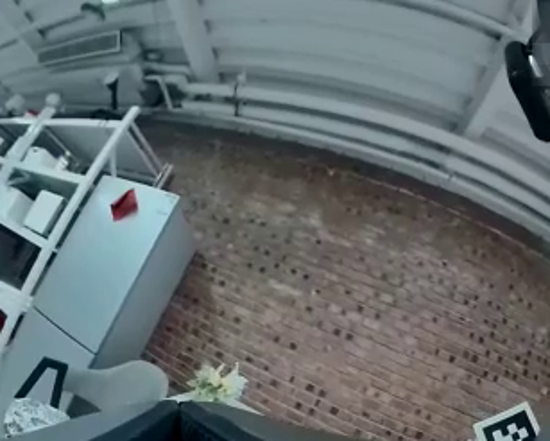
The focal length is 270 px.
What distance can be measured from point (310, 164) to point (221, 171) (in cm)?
68.0

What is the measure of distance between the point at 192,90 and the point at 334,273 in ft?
5.44

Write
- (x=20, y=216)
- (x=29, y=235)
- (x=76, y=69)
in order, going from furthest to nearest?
(x=76, y=69) → (x=20, y=216) → (x=29, y=235)

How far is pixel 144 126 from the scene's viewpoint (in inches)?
94.84

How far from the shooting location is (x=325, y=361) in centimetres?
149.4

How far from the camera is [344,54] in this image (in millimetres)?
1872

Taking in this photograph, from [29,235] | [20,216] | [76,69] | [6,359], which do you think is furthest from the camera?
[76,69]

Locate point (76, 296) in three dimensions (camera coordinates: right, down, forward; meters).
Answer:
(-0.913, 0.343, 0.994)

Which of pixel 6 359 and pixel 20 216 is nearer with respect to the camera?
pixel 6 359

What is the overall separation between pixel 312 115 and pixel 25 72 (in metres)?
3.78

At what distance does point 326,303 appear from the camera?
1.66 m

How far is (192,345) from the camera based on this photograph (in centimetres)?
148.0

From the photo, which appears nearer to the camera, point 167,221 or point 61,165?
point 167,221

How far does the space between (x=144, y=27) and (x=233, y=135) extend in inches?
48.25

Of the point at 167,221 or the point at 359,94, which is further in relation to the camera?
the point at 359,94

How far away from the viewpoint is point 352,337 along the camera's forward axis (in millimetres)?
1567

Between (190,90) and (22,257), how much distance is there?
1861 mm

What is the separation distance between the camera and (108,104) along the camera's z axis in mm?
2475

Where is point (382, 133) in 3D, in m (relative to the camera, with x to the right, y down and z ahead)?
(0.736, -0.584, 1.913)

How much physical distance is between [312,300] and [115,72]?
2.31 m

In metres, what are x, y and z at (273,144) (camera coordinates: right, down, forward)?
(0.000, -0.611, 2.254)

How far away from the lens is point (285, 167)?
84.17 inches

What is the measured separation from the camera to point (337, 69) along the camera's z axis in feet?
6.54
